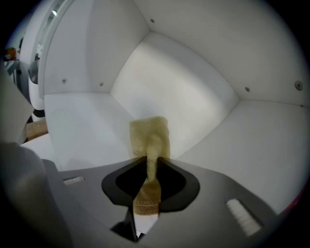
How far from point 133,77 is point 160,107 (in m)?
0.145

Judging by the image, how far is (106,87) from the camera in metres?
0.247

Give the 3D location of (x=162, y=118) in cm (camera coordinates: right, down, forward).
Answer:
(1.2, -0.5, 11.6)

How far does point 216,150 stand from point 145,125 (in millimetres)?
167

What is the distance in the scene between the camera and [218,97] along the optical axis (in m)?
0.165

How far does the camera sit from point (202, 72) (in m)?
0.162

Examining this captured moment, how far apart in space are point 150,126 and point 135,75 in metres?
0.214

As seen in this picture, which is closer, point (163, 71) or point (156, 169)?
point (156, 169)

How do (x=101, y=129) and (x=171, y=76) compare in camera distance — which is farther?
(x=171, y=76)

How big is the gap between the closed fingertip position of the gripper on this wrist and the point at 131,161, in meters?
0.030

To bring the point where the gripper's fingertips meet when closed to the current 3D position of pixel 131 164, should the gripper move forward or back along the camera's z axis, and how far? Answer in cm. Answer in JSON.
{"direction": "back", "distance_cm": 2.8}

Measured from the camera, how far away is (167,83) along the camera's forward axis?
0.203 metres

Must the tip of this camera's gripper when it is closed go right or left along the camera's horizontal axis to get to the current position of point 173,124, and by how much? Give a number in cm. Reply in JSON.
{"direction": "right", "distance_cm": 6.8}

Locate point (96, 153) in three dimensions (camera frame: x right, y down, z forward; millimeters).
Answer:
(-112, 61, 114)

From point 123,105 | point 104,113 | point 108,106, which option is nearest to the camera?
point 104,113

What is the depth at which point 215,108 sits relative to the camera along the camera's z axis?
176 millimetres

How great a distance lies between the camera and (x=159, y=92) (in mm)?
218

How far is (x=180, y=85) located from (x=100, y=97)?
0.274 meters

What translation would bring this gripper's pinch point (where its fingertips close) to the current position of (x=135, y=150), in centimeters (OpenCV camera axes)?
(-2.5, -0.6, 0.7)

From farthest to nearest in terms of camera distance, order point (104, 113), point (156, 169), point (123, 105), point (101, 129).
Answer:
1. point (123, 105)
2. point (104, 113)
3. point (101, 129)
4. point (156, 169)

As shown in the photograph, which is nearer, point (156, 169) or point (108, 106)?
point (156, 169)

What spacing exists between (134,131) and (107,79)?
25.1 cm

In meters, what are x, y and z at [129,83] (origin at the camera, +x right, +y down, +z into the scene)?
(-0.092, -0.143, 0.241)

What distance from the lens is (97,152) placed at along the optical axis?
0.383 ft

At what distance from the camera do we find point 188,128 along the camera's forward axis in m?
0.216

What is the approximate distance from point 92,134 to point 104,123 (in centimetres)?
4.7

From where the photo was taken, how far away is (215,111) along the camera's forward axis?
0.584 feet
